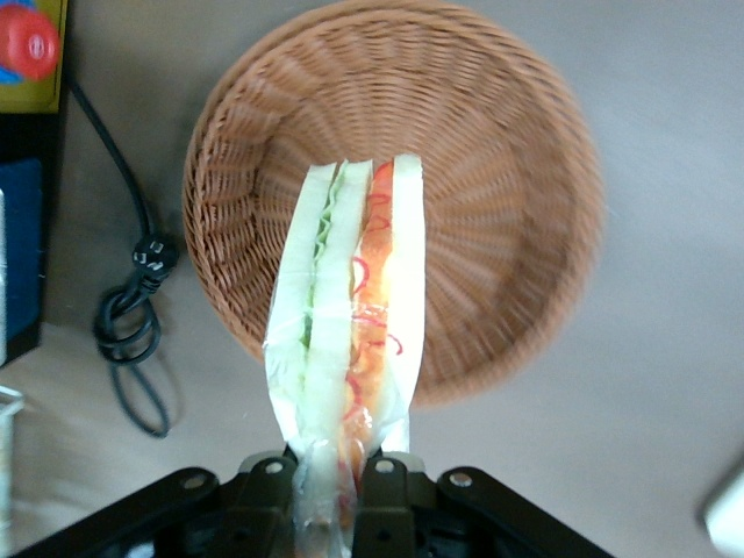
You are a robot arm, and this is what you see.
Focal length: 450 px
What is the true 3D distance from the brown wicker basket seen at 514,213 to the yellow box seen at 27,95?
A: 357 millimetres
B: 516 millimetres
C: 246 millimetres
A
